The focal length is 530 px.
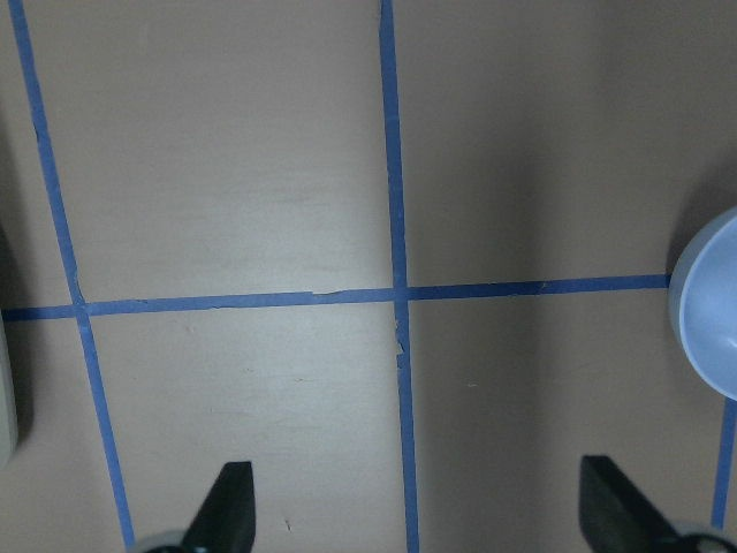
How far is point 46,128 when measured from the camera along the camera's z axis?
366mm

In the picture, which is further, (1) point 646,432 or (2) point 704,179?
(1) point 646,432

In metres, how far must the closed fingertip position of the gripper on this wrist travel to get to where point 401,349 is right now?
0.233

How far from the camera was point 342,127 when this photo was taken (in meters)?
0.355

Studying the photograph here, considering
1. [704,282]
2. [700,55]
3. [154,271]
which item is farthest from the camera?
[154,271]

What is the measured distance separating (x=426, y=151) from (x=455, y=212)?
46mm

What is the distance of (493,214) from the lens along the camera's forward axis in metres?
0.364

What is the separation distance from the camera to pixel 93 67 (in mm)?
353

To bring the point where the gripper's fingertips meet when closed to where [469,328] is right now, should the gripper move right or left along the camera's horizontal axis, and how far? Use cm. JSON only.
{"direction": "right", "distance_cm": 5.8}

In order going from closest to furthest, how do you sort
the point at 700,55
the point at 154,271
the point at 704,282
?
the point at 700,55
the point at 704,282
the point at 154,271

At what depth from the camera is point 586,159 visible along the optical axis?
35.2cm

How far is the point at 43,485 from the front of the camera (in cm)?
44.2

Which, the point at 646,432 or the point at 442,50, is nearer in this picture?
the point at 442,50

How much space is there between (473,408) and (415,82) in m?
0.237

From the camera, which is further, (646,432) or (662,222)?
(646,432)

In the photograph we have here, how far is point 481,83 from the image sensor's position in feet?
1.125

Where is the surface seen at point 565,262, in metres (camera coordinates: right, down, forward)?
(0.135, -0.012, 0.370)

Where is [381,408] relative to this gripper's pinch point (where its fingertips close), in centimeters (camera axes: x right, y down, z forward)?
(-0.5, 4.1, 24.6)

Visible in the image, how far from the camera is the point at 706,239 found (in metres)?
0.315

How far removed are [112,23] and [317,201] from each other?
17.4cm

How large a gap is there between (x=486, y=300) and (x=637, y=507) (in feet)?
0.876

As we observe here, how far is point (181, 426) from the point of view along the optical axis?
0.419m

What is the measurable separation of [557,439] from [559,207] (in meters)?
0.176

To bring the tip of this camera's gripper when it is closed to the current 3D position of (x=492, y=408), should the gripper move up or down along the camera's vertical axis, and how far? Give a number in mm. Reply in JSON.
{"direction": "down", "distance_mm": 40}

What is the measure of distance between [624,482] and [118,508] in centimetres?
44.1

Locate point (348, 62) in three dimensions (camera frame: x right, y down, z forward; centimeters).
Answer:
(-1.5, -13.9, 34.4)

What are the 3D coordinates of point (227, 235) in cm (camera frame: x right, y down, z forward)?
(-10.2, -3.1, 37.8)
